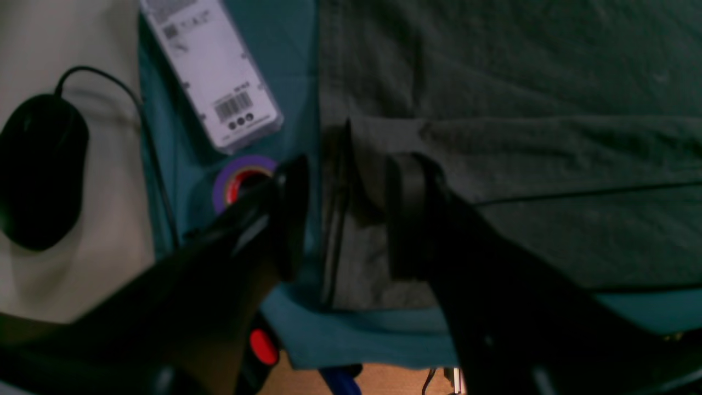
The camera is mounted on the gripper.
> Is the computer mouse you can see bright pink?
No, it's black.
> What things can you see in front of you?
A mouse, a white labelled box, a purple-rimmed roll, dark grey fabric and a teal surface
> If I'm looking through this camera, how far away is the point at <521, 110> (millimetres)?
194 mm
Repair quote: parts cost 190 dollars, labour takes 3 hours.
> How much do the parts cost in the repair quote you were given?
The parts cost 190 dollars.
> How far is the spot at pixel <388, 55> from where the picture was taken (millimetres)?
200 mm
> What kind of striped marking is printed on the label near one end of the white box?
A barcode
